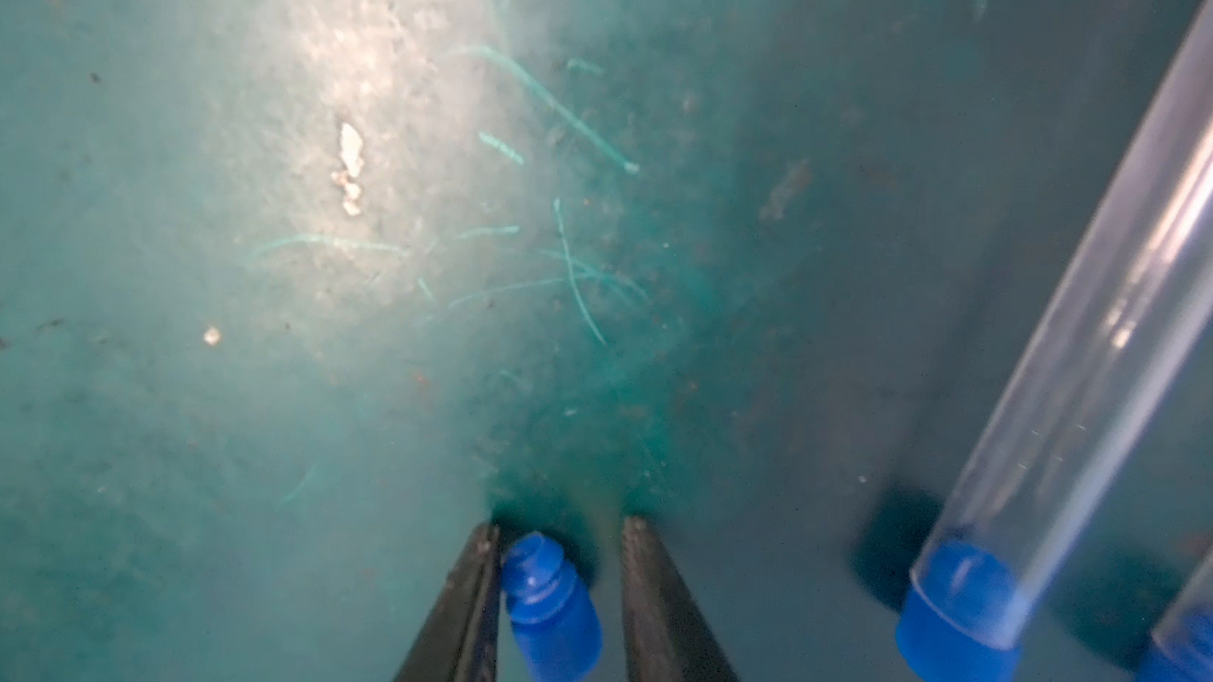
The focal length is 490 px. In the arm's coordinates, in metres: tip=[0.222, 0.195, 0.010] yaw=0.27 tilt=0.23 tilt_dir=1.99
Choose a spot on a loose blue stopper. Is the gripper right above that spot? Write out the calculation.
Loose blue stopper: pixel (550, 616)
Spot straight below the gripper: (552, 556)
Gap right in the picture ≈ 0.001 m
Gap up in the picture ≈ -0.005 m
Picture right, in the arm's axes = (cos(yaw), sin(yaw)) = (cos(0.27), sin(0.27)) = (0.964, 0.267)
Picture up, in the arm's axes = (-sin(yaw), cos(yaw)) = (-0.267, 0.964)
Move = gap right × picture right + gap up × picture up = 0.001 × (0.964, 0.267) + (-0.005) × (-0.267, 0.964) = (0.002, -0.005) m
Target = tip + move = (0.222, 0.195) + (0.002, -0.005) = (0.224, 0.190) m
Length of the move = √(0.002² + (-0.005)²) = 0.005 m
Lined up (within 0.02 m)? 0.005 < 0.02, so yes
